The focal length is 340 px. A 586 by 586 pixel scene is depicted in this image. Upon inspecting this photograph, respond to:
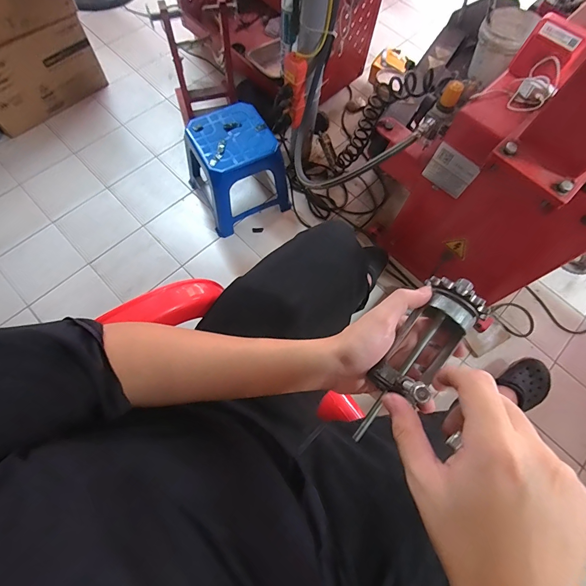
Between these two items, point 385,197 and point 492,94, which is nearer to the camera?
point 492,94

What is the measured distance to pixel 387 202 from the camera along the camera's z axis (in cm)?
122.0

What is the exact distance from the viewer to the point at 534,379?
91.9 cm

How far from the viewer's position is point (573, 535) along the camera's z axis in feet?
0.54

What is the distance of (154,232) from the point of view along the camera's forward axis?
3.760ft

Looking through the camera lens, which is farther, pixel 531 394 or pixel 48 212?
pixel 48 212

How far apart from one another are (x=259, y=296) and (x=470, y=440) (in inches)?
12.17

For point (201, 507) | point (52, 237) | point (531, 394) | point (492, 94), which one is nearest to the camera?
point (201, 507)

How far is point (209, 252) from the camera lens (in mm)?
1120

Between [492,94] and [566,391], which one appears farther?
[566,391]

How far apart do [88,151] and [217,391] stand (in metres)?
1.30

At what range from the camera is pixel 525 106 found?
662 mm

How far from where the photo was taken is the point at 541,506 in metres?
0.16

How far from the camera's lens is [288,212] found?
3.889 ft

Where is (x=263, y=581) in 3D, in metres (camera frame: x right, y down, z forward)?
(-0.022, 0.215, 0.253)

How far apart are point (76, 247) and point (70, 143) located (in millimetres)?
453

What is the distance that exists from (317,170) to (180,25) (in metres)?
0.94

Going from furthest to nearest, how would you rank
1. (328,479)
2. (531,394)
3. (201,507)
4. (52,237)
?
(52,237) → (531,394) → (328,479) → (201,507)

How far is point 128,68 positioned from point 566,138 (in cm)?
161.6

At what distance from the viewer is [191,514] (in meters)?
0.25

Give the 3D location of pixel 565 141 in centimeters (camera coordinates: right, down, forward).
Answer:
(45.2, -25.1, 56.3)

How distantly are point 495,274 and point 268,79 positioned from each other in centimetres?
106.6

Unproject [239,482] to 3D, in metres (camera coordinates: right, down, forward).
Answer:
(-0.048, 0.171, 0.308)
